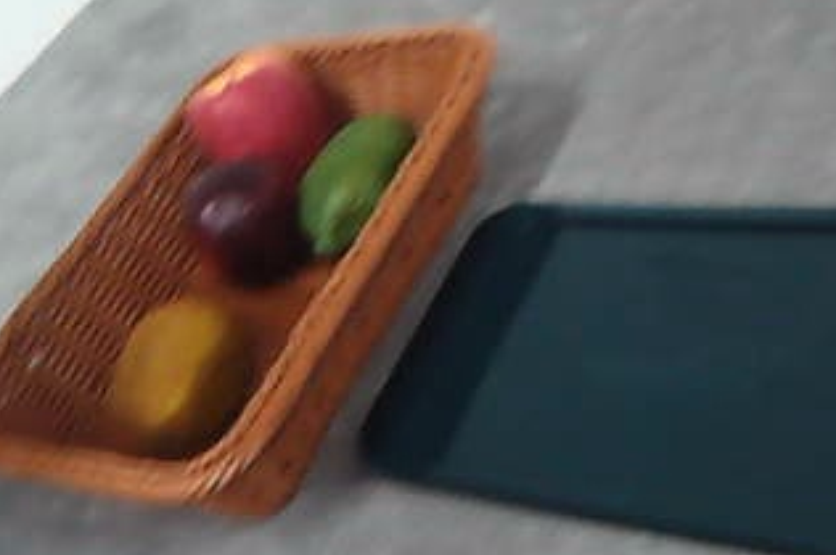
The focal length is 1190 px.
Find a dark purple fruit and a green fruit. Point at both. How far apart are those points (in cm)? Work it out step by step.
Dark purple fruit: pixel (239, 202), depth ~ 56.7 cm
Green fruit: pixel (345, 181), depth ~ 55.2 cm
Difference across the image ~ 5.2 cm
Depth difference = 56.7 - 55.2 = 1.5 cm
Distance = sqrt(difference across the image**2 + depth difference**2) = sqrt(5.2**2 + 1.5**2) = 5.4 cm
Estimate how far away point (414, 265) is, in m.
0.56
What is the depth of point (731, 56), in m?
0.59
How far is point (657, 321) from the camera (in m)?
0.49
